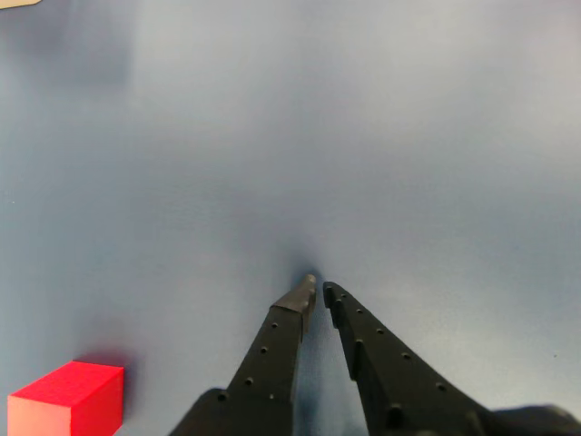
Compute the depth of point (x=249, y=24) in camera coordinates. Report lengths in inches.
Approx. 6.3 inches.
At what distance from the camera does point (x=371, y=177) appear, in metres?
Approx. 0.159 metres.
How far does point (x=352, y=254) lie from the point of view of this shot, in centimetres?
Approx. 15.7 centimetres.
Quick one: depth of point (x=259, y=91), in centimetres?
Approx. 15.9 centimetres.
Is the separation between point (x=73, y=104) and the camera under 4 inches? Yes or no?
No.
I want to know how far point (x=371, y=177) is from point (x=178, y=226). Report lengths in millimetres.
Approx. 77 millimetres.
